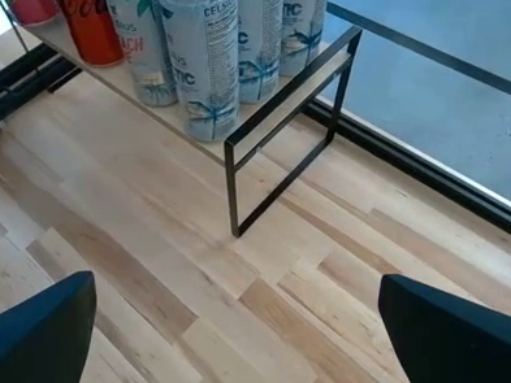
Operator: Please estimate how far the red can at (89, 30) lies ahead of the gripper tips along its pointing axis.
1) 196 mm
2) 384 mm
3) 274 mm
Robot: 2
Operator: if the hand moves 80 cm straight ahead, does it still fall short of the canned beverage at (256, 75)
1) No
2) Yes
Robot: 1
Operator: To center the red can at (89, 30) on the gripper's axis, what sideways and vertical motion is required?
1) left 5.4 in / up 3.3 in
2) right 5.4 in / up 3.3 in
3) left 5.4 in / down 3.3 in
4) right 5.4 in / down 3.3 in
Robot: 1
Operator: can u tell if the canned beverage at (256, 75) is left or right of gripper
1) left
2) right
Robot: 2
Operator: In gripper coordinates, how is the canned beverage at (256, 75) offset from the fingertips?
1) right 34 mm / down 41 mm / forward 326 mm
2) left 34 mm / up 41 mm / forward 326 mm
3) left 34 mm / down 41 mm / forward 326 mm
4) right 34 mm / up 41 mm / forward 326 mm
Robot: 4
